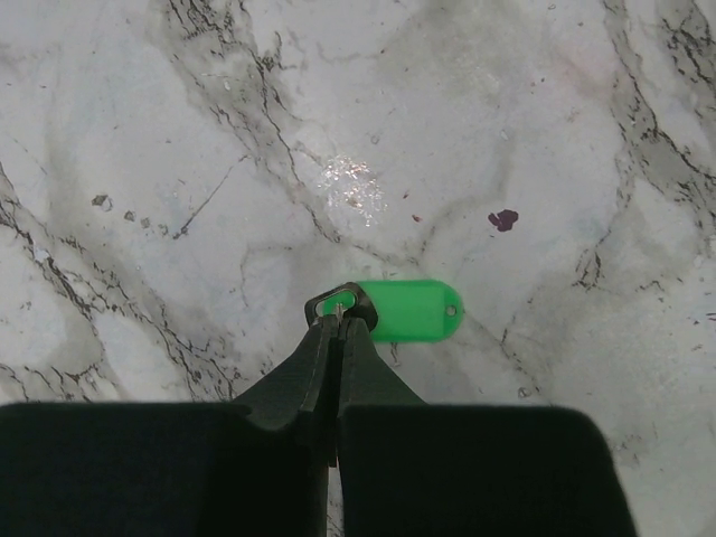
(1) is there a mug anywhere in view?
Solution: No, there's no mug in view.
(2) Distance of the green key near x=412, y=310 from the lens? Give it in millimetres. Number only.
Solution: 152
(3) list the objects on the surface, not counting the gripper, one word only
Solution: Tag
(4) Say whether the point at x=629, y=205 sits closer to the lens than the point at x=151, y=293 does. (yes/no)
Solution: yes
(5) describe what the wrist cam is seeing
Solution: A dark gripper is over a bright green plastic tag with a dark ring at one end, lying on a white and grey marble-patterned surface.
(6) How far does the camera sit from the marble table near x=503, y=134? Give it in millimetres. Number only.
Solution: 151
